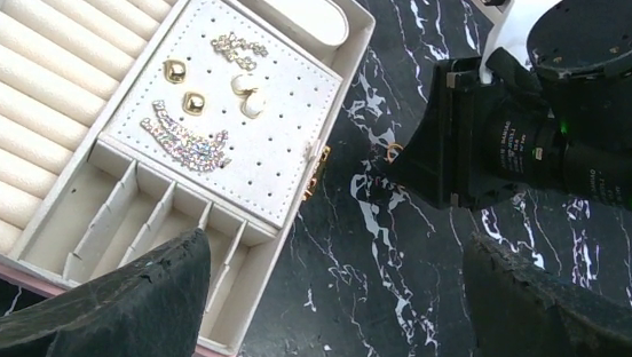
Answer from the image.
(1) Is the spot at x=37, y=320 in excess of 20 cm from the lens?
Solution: no
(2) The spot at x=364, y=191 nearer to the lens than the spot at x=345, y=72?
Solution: no
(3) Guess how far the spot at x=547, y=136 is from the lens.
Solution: Around 26.9 cm.
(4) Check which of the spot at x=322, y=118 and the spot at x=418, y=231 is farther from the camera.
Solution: The spot at x=418, y=231 is farther.
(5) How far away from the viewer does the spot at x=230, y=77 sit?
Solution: Somewhere near 26.8 cm.
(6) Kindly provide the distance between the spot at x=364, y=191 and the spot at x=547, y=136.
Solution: Estimated: 15.7 cm.
